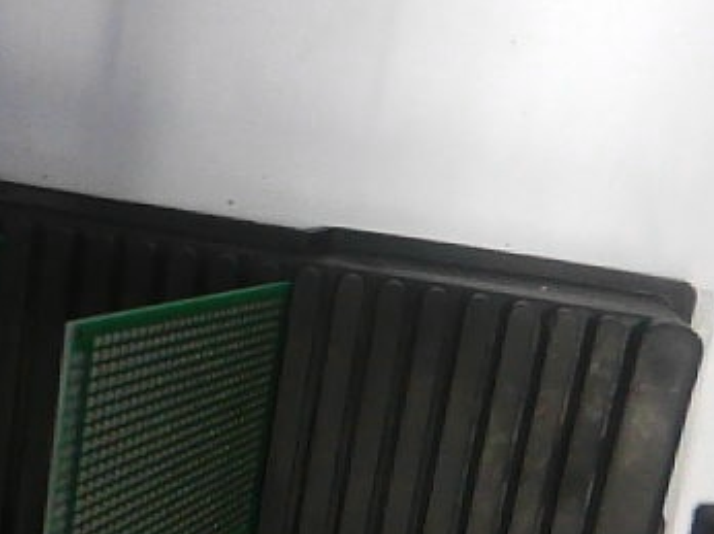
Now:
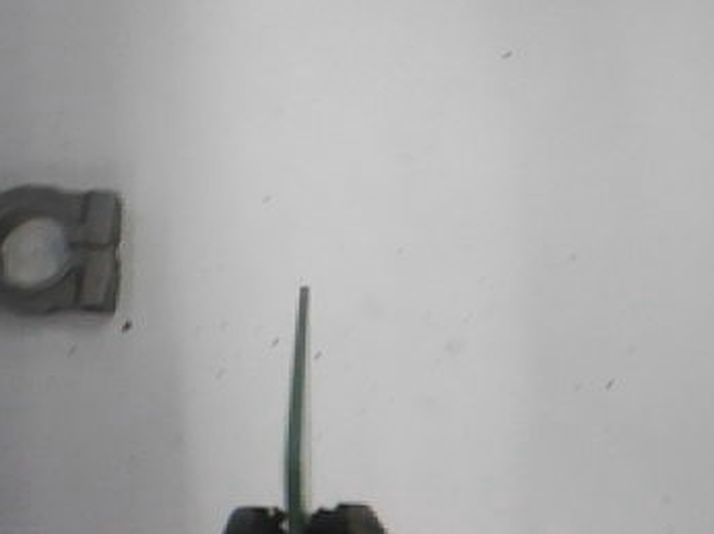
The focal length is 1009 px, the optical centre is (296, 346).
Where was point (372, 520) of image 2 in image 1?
on the gripper
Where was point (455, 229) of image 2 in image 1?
out of view
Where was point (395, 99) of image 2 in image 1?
out of view
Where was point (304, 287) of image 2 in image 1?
out of view
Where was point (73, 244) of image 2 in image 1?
out of view
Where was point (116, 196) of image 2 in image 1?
out of view
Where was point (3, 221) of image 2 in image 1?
out of view
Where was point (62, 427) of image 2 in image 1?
out of view
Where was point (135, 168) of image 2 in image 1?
out of view
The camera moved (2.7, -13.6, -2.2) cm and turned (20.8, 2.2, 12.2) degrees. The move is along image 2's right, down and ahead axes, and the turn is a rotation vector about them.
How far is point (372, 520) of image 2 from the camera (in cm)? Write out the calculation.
Match in image 1: it moves with the camera, so can't triangulate
Estimated depth ~ 11.5 cm
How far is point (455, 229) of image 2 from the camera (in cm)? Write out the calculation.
Match in image 1: out of view, so can't triangulate
Estimated depth ~ 32.5 cm
